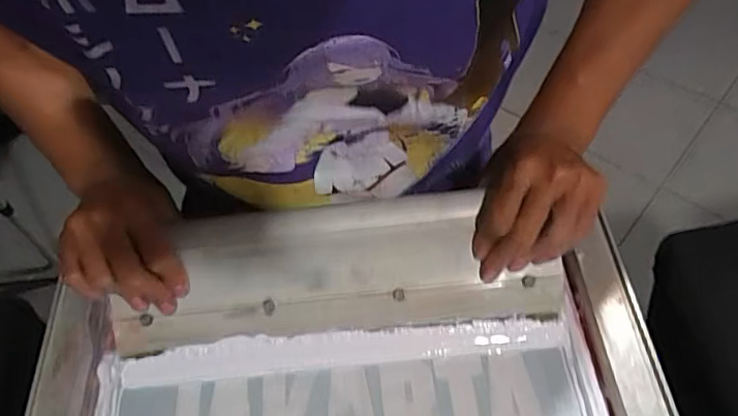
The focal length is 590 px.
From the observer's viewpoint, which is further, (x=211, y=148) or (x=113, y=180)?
(x=113, y=180)

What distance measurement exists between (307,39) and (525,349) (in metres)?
0.297

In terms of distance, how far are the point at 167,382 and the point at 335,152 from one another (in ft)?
0.745

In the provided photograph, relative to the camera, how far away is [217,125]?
37.1cm

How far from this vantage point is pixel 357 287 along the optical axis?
1.483 feet

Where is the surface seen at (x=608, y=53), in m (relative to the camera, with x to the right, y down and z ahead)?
(0.180, -0.116, 0.443)

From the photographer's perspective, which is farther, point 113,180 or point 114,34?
point 113,180

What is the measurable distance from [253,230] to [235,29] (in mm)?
197

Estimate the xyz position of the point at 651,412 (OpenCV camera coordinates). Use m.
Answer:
(0.193, 0.140, 0.402)

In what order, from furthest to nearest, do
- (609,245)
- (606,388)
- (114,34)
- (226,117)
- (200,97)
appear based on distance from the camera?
(609,245) → (606,388) → (226,117) → (200,97) → (114,34)

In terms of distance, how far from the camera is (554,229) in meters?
0.410

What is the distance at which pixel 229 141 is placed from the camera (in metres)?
0.387

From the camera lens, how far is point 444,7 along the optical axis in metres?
0.288

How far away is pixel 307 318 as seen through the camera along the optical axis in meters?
0.453

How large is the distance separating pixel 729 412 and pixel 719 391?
1.6 cm

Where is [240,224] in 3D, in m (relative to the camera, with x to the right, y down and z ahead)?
(-0.097, 0.012, 0.443)

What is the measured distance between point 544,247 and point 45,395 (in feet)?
1.272

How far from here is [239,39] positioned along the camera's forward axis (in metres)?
0.280

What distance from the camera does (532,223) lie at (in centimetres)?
41.0

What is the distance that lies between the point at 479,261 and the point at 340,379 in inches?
5.59

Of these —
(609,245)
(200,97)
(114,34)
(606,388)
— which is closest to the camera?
(114,34)

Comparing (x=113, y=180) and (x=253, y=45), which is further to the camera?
(x=113, y=180)

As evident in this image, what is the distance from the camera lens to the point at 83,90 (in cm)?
47.8
